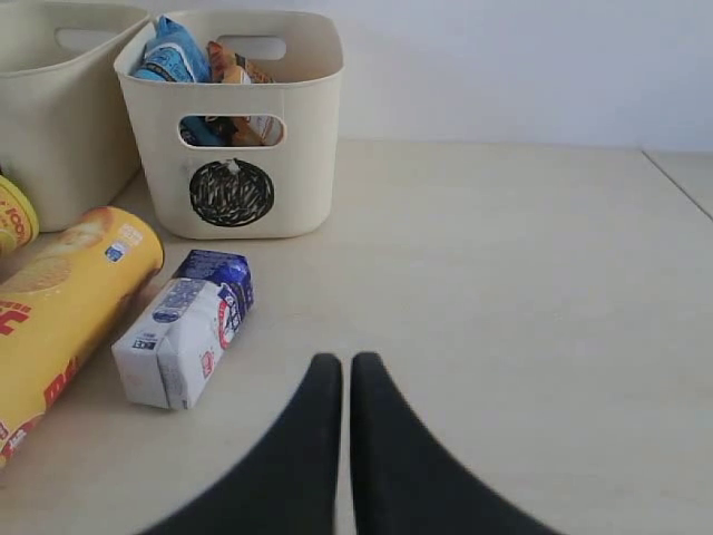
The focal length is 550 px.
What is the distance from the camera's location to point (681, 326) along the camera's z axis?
41.0 centimetres

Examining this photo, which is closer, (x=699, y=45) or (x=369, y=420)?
(x=369, y=420)

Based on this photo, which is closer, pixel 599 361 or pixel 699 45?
pixel 599 361

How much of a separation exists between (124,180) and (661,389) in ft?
1.590

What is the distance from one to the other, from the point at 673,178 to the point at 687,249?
15.0 centimetres

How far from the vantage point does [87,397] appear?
0.338m

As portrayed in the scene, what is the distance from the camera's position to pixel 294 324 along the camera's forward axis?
397 mm

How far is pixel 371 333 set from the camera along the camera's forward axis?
1.285 ft

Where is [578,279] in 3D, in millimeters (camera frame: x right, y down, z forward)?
(184, 29, 455)

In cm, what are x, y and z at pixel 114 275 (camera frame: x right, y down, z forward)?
(-15.6, 2.1, 35.8)

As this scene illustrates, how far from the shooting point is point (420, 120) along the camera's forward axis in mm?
661

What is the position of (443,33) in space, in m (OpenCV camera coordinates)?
(0.097, -0.228, 0.601)

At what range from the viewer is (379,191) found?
56.9 centimetres

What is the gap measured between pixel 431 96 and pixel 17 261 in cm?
45.2

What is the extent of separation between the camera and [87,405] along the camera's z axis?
333 mm

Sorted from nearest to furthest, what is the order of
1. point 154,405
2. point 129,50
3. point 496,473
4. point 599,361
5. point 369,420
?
1. point 369,420
2. point 496,473
3. point 154,405
4. point 599,361
5. point 129,50

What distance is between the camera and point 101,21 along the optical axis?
1.981ft

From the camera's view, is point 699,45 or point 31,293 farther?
point 699,45

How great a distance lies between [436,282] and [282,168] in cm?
15.4

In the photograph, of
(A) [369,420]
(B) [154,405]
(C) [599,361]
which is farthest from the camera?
(C) [599,361]

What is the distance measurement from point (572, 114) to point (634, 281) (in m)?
0.273

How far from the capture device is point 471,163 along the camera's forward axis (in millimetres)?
631

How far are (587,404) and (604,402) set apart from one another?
0.036ft
